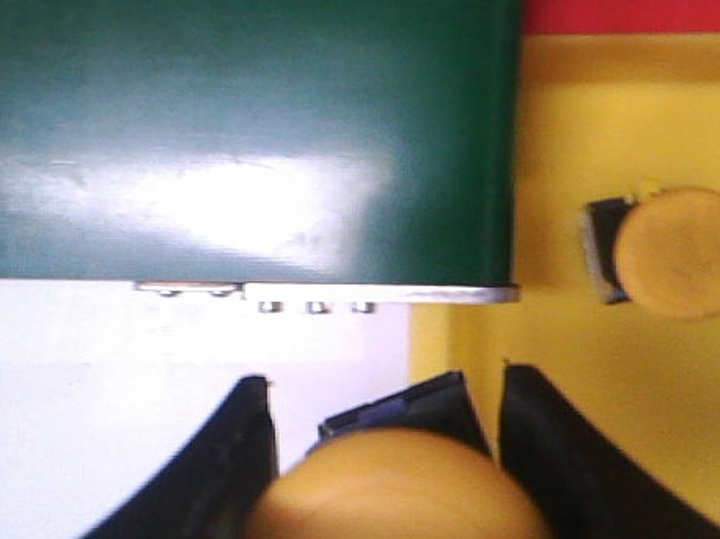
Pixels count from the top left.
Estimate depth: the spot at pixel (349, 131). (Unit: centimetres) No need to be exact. ~22 centimetres
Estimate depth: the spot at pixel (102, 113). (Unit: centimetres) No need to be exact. ~23 centimetres
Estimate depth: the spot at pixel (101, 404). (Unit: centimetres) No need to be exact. ~31 centimetres
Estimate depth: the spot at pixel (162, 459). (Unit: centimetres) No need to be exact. ~31 centimetres
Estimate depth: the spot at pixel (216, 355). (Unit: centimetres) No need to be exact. ~30 centimetres
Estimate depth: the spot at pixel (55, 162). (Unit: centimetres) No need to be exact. ~23 centimetres
